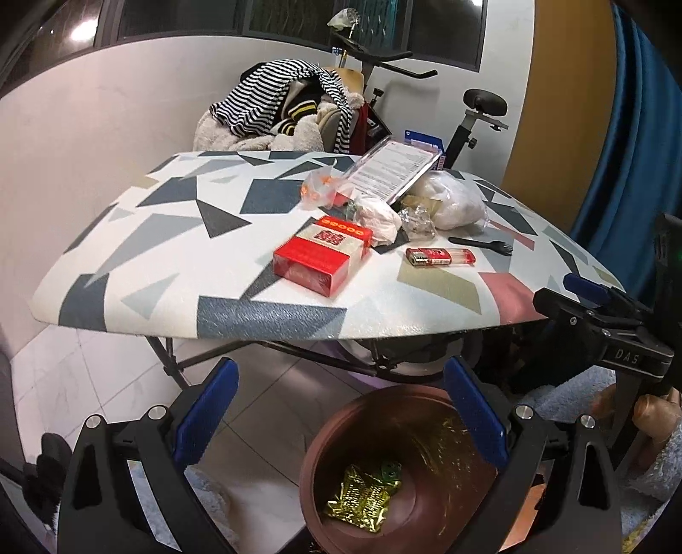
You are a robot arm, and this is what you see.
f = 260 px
Operator: Could you tell me how far apart the red cigarette pack near column 324, row 259 and the black spork near column 481, row 244 really are, in centimetres?
Robot: 23.1 centimetres
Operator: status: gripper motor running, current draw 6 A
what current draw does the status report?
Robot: the gripper motor is drawing 6 A.
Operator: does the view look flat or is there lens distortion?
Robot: strong wide-angle distortion
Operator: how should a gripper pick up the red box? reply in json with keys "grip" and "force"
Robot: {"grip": "close the jaws on two opposite sides", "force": "gentle, so the box doesn't get crushed"}
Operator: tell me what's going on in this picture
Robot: a table with a geometric pattern holds a red box, a black fork and some plastic bags, with a bin below it and an exercise bike behind.
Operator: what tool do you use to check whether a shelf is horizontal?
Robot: a spirit level
